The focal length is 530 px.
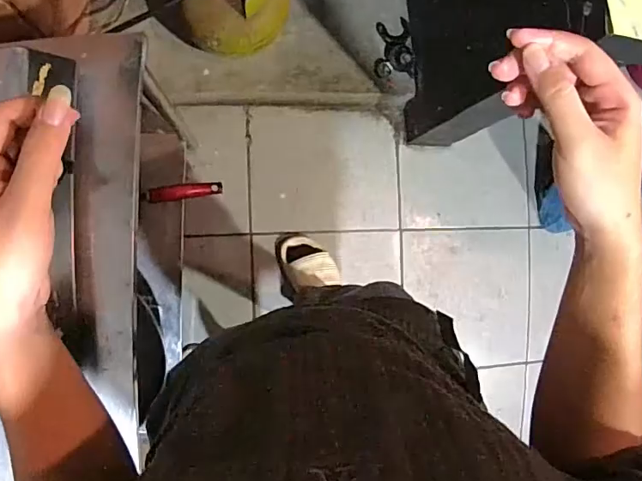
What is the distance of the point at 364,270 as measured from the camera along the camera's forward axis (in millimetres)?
1456

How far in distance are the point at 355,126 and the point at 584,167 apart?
1206 millimetres

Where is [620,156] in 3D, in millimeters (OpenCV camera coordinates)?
(168, -48, 260)

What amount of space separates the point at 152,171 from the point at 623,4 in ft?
3.540

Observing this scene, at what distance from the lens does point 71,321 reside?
1.911ft

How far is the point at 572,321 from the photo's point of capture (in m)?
0.333

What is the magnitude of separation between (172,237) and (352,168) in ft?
1.701

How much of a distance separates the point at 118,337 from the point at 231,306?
79.8 centimetres

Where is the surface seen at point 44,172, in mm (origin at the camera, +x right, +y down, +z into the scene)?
(-133, -35, 231)

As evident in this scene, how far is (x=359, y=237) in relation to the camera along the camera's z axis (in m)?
1.464

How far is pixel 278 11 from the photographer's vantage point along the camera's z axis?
3.842 feet

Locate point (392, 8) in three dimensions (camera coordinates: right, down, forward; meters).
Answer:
(0.208, -0.647, 1.368)

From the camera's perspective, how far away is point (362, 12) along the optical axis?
1361 millimetres

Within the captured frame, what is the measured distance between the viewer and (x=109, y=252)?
63.9 cm

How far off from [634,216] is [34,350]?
0.357 m

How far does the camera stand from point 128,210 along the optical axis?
0.637 meters

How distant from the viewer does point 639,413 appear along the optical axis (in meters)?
0.324
